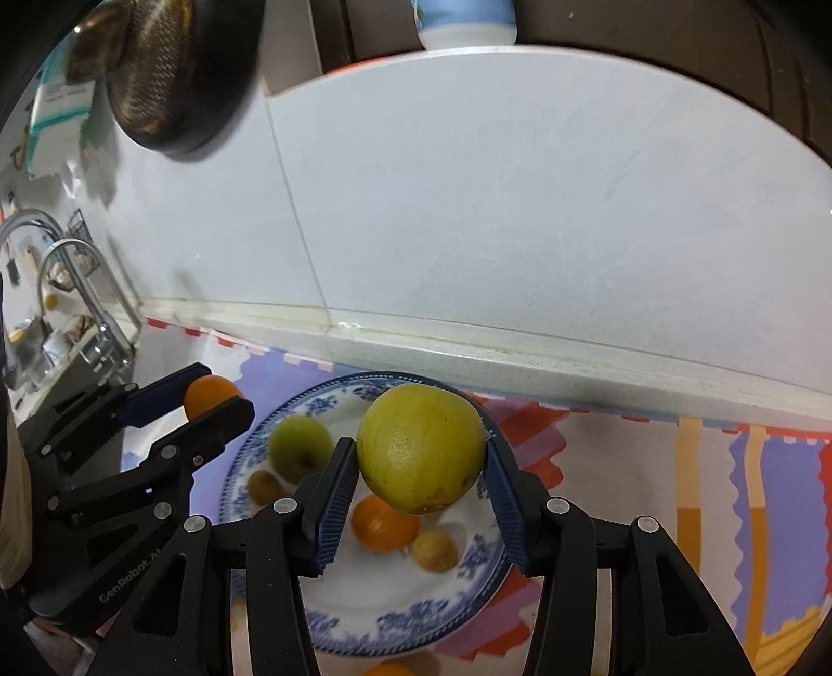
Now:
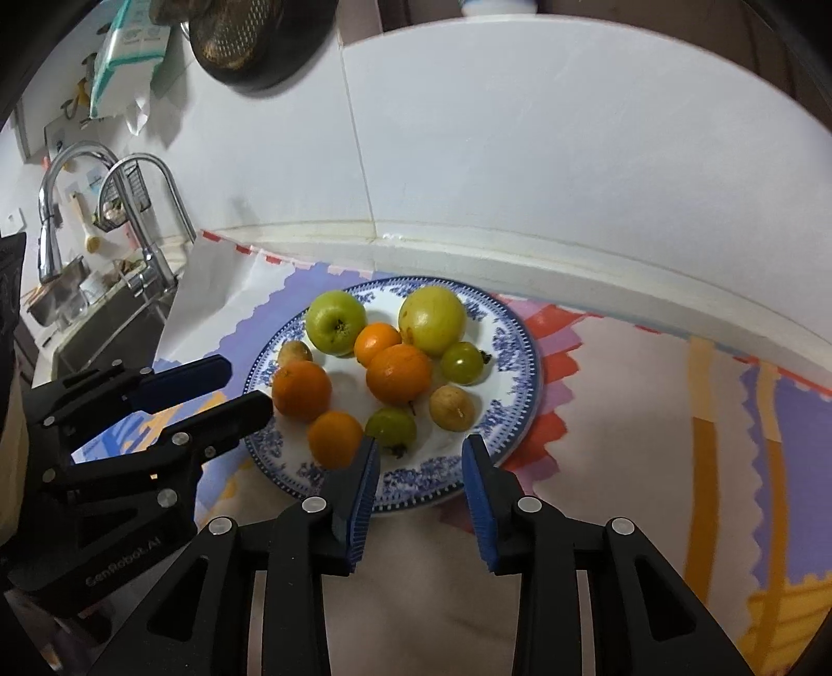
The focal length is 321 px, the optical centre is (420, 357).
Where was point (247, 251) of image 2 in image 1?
[197, 333]
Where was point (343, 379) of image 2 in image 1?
hidden
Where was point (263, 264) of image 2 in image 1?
[216, 348]
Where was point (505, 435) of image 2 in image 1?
[489, 577]
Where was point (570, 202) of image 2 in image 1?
[556, 293]
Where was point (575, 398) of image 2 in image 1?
hidden
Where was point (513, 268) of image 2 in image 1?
[489, 366]
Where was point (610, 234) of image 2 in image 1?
[600, 325]
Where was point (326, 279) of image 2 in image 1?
[283, 369]
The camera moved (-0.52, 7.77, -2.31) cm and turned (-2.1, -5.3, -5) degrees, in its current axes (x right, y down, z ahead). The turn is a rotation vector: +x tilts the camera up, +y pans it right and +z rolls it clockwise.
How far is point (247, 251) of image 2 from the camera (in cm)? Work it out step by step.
In image 1: (197, 333)
Lens distortion: too large to triangulate
Depth ≈ 36.5 cm
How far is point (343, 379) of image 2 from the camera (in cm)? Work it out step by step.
In image 1: hidden, so can't triangulate
Depth ≈ 23.2 cm
